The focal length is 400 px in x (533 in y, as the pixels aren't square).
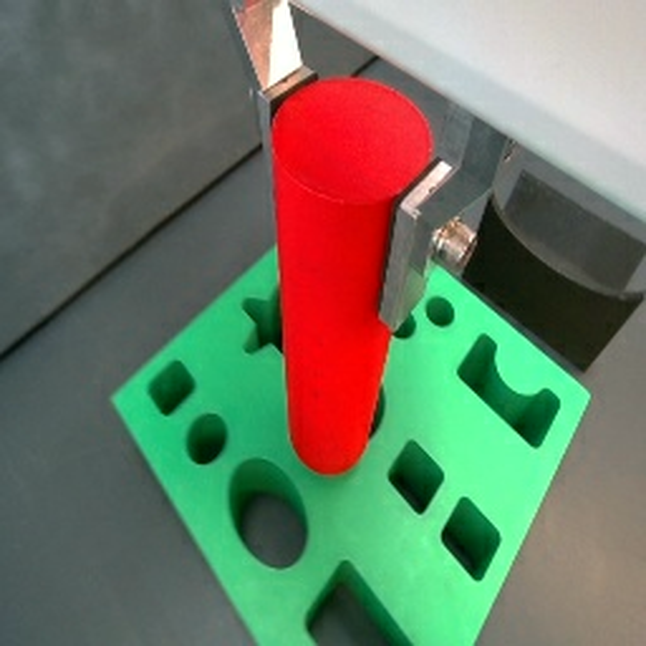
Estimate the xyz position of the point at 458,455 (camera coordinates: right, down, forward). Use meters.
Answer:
(0.088, 0.060, 0.243)

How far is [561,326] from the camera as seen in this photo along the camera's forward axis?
32.2cm

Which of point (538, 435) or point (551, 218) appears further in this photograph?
point (551, 218)

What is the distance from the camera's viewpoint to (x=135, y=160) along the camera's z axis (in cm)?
38.3

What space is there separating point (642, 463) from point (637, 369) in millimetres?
68

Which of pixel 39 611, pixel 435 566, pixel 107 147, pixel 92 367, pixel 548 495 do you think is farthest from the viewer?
pixel 107 147

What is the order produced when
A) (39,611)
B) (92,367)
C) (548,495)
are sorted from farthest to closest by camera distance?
(92,367), (548,495), (39,611)

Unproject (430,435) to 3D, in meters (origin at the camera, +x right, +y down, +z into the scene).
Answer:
(0.072, 0.052, 0.249)

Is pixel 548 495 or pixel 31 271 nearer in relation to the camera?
pixel 548 495

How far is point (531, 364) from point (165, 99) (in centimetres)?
37.8

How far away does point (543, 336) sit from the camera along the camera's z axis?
0.339 metres

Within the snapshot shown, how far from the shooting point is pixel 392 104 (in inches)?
4.97

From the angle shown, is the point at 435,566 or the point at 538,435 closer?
the point at 435,566

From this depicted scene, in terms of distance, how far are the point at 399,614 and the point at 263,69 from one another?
20.1cm

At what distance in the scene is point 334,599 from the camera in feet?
0.818

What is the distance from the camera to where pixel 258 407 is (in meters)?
0.257

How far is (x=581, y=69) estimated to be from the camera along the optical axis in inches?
2.37

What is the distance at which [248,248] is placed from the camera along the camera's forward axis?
15.42 inches

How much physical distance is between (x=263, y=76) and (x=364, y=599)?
21.5 cm

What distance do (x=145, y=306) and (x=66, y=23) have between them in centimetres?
19.4

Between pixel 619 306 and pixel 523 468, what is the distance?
128 millimetres

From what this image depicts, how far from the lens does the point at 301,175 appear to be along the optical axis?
11.0 cm

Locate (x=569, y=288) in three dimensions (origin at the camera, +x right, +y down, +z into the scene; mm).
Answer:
(196, -21, 302)
